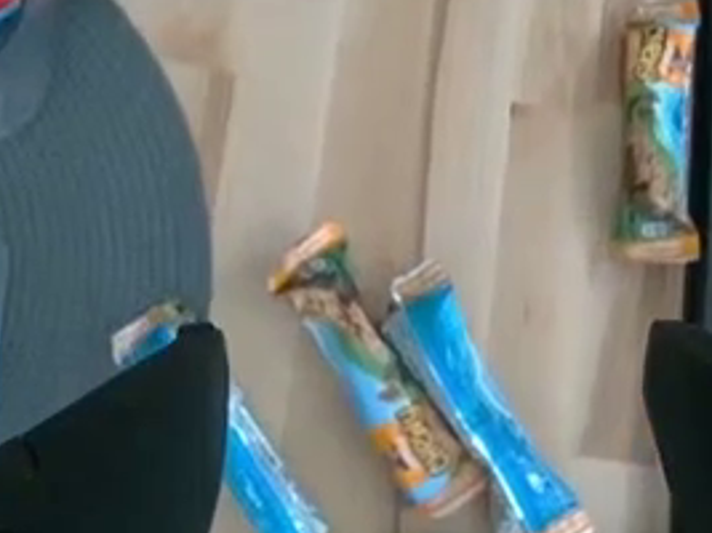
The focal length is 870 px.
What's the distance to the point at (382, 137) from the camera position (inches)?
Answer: Around 15.9 in.
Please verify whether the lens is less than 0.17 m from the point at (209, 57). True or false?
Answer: False.
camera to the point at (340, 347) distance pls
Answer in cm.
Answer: Around 36.7 cm.
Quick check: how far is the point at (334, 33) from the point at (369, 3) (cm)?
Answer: Around 2.3 cm.
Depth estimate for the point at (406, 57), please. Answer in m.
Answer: Around 0.412 m.
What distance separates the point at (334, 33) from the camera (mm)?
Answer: Around 407 mm.
